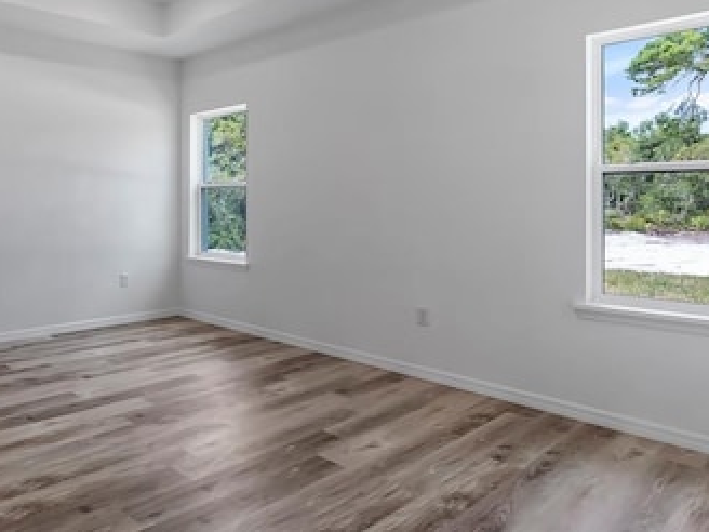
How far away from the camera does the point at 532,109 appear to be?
3.87 m

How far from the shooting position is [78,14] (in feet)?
15.2

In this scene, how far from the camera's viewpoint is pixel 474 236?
4148mm

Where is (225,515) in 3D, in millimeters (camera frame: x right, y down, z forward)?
(-505, 970, 2294)

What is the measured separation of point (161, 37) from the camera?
17.2 feet

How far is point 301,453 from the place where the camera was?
9.64 feet

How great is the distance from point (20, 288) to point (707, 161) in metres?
4.89

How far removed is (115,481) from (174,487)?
0.87 feet

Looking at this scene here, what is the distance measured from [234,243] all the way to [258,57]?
5.76 feet

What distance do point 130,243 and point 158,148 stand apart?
103 centimetres

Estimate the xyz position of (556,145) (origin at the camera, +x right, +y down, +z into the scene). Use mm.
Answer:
(1104, -682, 3800)

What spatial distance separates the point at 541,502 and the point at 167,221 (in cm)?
464

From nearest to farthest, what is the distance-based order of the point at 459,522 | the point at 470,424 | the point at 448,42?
1. the point at 459,522
2. the point at 470,424
3. the point at 448,42

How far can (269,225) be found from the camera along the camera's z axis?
5.38m

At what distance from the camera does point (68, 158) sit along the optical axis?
519 centimetres

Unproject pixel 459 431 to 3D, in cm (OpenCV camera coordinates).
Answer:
(53, 88, 341)

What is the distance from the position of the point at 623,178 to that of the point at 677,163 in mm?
258

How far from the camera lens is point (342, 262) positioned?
4.86 meters

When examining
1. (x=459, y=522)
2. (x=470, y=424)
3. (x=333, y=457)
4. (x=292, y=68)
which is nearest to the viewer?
(x=459, y=522)

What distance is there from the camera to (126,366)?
4253 mm

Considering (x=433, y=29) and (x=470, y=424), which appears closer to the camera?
(x=470, y=424)

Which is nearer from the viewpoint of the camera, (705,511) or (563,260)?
(705,511)
